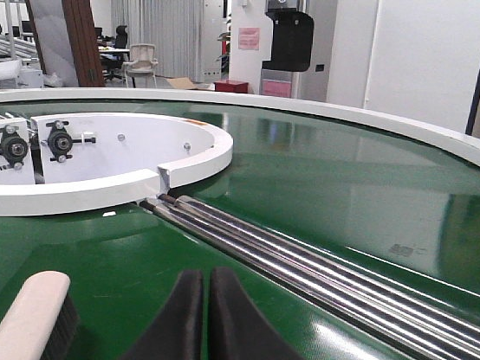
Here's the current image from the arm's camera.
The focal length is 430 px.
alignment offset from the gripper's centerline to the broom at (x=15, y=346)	left by 12 centimetres, then down by 12 centimetres
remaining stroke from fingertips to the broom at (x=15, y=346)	12 centimetres
